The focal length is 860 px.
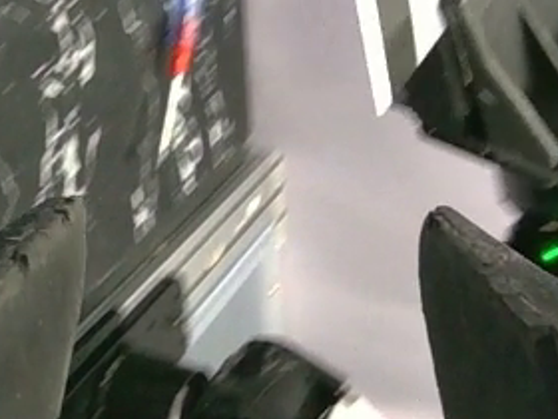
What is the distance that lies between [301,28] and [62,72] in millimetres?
281

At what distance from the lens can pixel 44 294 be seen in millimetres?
129

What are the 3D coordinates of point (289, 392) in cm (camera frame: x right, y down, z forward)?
(0.6, 10.6, 52.0)

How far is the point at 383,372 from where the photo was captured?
0.859 metres

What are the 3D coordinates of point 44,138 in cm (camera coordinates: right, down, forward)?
(-12.9, -3.9, 47.1)

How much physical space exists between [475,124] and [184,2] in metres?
0.350

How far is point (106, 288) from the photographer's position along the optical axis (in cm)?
56.1

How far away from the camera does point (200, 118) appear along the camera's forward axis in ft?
2.110

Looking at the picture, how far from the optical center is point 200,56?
0.625m

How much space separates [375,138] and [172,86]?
0.212 metres

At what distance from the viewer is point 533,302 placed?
10.1cm

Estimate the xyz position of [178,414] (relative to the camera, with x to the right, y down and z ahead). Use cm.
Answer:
(-6.1, 12.1, 53.2)

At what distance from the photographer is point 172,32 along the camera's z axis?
58.0 centimetres

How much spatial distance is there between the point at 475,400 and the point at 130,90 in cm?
45.3

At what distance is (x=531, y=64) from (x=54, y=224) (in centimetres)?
16.9

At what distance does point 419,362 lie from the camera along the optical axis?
32.96 inches

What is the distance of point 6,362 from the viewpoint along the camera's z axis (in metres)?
0.110
